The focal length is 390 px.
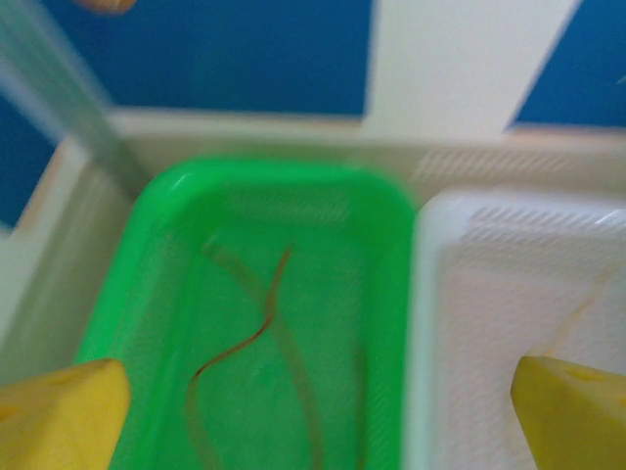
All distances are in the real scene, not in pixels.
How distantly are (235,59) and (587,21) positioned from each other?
0.806 ft

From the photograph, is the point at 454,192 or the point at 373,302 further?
the point at 373,302

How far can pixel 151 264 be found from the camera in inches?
14.12

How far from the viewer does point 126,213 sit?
471 mm

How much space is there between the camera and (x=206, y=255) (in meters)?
0.43

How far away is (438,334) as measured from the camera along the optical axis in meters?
0.38

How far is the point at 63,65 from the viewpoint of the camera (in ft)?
1.05

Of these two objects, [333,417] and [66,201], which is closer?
[333,417]

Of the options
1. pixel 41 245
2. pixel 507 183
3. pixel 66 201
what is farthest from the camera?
pixel 507 183

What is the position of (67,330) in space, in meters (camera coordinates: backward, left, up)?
(-0.393, 0.255, -0.099)

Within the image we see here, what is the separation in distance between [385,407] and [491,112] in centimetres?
25.8

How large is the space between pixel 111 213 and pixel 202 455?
11.13 inches

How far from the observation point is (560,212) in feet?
1.06

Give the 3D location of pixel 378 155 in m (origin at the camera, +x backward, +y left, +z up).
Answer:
(-0.390, -0.065, 0.080)

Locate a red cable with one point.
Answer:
(243, 344)

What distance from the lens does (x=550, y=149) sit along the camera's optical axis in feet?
1.16

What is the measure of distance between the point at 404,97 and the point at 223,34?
0.497 ft

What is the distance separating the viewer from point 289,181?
0.38 metres
